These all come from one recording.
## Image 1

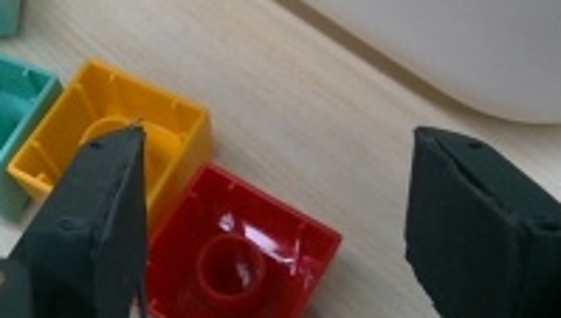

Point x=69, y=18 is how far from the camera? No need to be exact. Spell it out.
Seven inches
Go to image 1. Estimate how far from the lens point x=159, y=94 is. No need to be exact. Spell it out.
Five inches
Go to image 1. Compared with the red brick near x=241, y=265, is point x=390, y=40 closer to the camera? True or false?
False
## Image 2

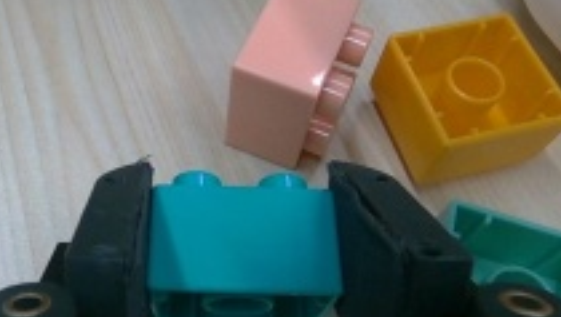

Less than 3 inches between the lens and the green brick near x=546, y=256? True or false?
False
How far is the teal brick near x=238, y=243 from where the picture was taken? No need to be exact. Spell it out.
Four inches
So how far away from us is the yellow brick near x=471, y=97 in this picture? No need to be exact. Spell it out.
Six inches
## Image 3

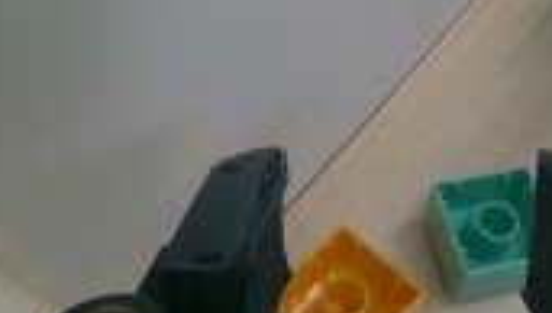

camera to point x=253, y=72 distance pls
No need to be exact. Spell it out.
Six inches
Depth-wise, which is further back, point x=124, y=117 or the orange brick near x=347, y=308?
The orange brick near x=347, y=308
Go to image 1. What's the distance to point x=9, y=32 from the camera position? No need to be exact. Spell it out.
Six inches
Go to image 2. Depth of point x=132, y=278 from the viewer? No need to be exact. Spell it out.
Three inches
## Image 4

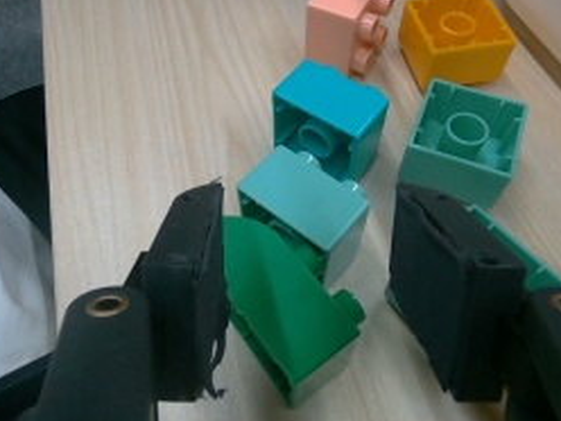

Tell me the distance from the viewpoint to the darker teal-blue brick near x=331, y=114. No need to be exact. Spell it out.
Six inches
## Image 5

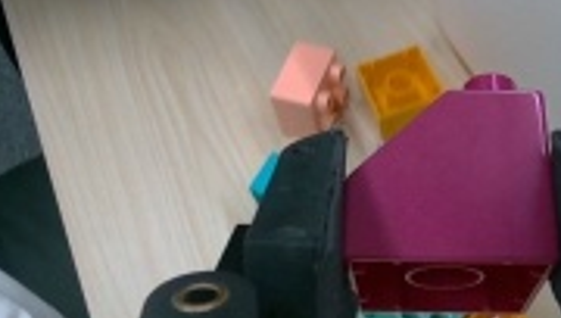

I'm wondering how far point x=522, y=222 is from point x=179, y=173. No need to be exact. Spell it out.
Ten inches
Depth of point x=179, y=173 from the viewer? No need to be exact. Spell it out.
Thirteen inches
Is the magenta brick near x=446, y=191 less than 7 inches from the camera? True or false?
True
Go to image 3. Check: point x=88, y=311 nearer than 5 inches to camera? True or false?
True
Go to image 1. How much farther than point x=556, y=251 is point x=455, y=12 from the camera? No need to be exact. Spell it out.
Two inches
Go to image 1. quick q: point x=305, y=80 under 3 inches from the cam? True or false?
False
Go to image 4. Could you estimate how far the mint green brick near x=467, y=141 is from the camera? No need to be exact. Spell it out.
Six inches
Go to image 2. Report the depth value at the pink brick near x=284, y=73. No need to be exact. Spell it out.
Five inches
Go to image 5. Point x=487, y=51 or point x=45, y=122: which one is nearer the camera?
Point x=487, y=51
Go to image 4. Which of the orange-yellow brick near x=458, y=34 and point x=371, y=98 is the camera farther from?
The orange-yellow brick near x=458, y=34
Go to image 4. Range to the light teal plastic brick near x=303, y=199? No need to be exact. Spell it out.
Five inches
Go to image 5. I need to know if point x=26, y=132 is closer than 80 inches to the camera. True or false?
True
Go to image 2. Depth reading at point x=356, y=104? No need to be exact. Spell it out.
Six inches
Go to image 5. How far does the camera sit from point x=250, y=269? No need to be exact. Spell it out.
Three inches
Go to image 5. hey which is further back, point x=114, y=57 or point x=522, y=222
Point x=114, y=57
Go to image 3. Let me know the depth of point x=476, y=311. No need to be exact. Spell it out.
Eight inches
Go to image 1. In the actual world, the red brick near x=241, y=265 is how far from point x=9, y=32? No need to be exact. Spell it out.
Four inches
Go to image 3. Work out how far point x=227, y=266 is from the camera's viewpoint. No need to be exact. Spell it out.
Three inches
